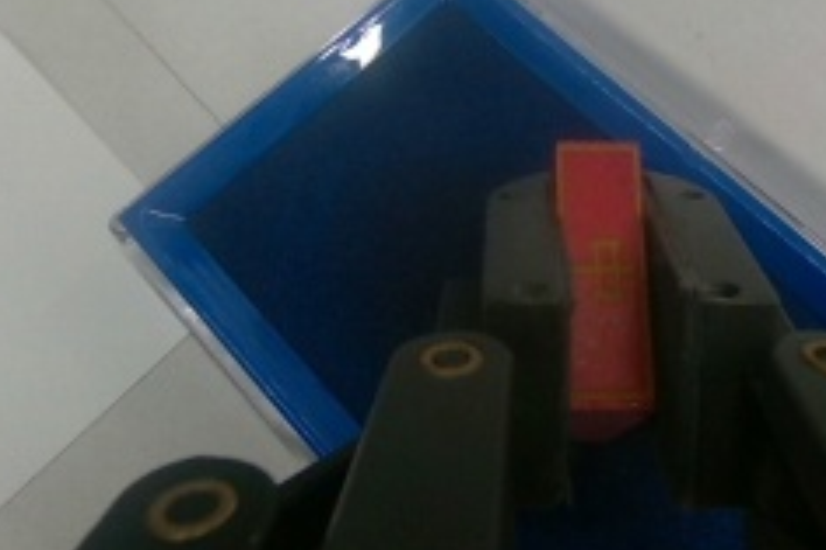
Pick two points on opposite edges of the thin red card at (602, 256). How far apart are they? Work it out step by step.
Physical size ≈ 3.8 cm
Edges: (597, 140), (610, 434)
Apparent size = √((610 − 597)² + (434 − 140)²) = 294 px
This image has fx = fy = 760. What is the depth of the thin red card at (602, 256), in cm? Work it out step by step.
Distance = focal length × physical size / apparent size = 760 × 3.8 / 294 = 9.8 cm
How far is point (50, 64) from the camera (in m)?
0.168
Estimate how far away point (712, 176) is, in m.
0.134
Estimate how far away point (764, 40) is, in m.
0.164
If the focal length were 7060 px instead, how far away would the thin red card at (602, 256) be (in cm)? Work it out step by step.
Distance = focal length × physical size / apparent size = 7060 × 3.8 / 294 = 91.3 cm
